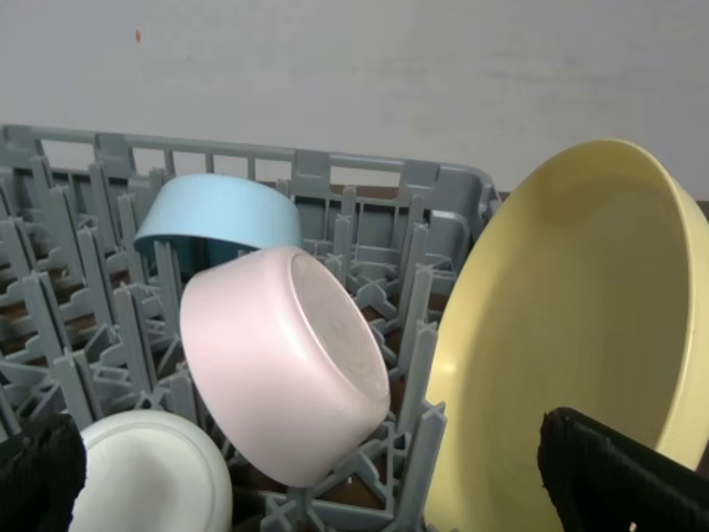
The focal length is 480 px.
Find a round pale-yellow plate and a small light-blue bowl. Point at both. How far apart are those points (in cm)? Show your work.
Round pale-yellow plate: at (585, 325), depth ≈ 20.3 cm
Small light-blue bowl: at (219, 215), depth ≈ 26.0 cm
Gap in the image plane ≈ 17.4 cm
Depth gap = 26.0 - 20.3 = 5.7 cm
Distance = √(gap in the image plane² + depth gap²) = √(17.4² + 5.7²) = 18.3 cm
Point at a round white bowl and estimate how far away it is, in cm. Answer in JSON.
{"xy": [281, 362], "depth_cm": 17.6}
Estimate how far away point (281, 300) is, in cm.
18.5
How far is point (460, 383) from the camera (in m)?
0.267
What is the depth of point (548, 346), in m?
0.221
